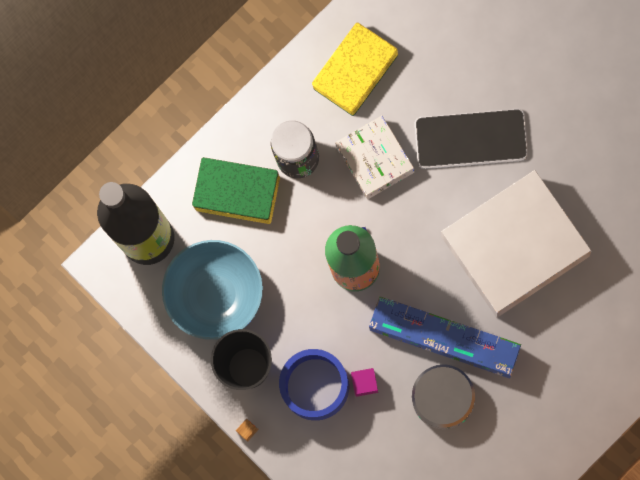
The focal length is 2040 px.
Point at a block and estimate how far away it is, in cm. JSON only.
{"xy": [247, 430], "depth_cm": 276.3}
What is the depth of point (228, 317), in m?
2.809
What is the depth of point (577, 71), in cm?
284.4
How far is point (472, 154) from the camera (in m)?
2.824
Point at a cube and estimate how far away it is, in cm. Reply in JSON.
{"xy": [364, 382], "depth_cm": 275.4}
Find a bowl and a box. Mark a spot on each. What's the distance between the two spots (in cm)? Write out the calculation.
Bowl: at (211, 289), depth ≈ 281.9 cm
Box: at (515, 243), depth ≈ 275.7 cm
Difference in the image plane ≈ 41.8 cm
Depth difference = 281.9 − 275.7 = 6.2 cm
Straight-line distance = √(difference in the image plane² + depth difference²) = √(41.8² + 6.2²) = 42.3 cm
